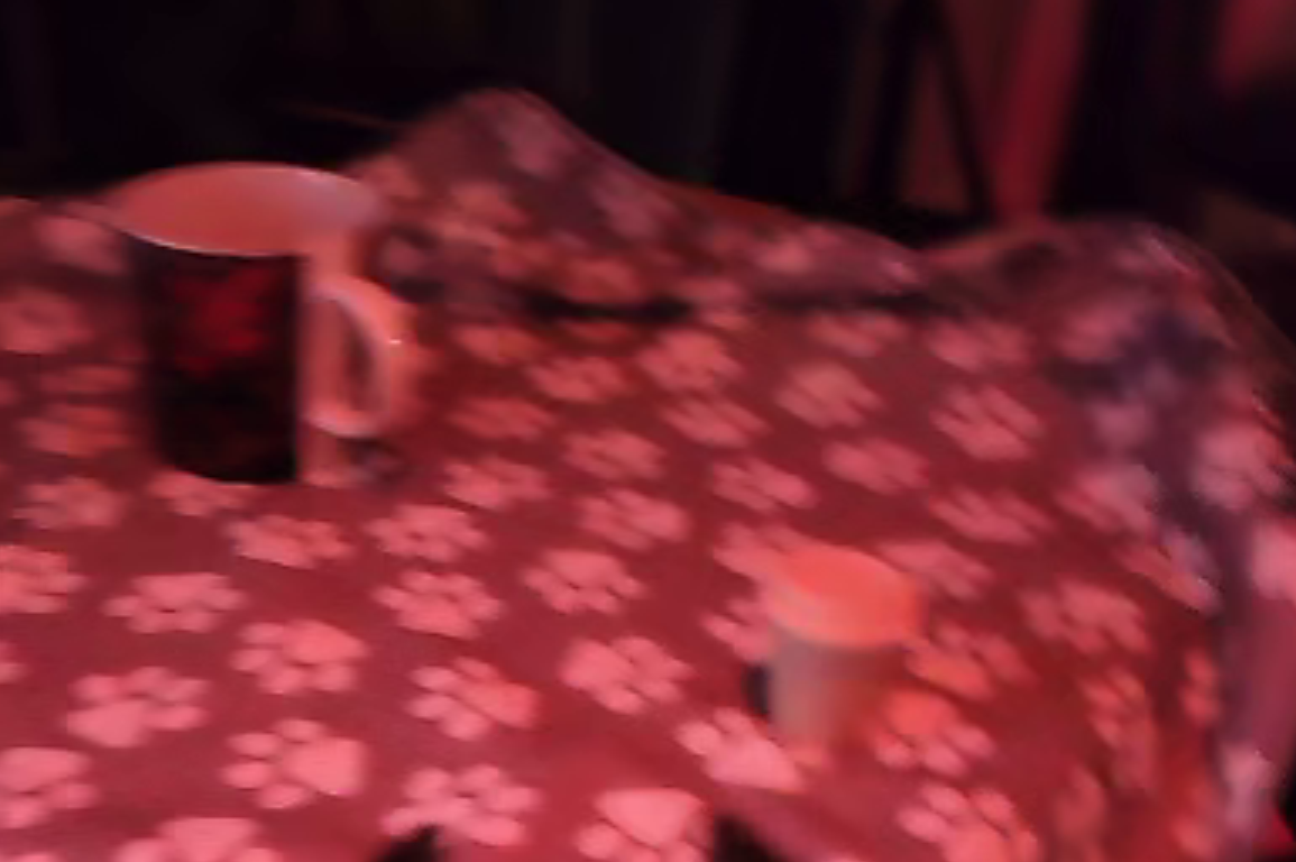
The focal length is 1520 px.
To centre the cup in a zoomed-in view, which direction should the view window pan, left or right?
right
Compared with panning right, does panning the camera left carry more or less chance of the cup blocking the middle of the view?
less
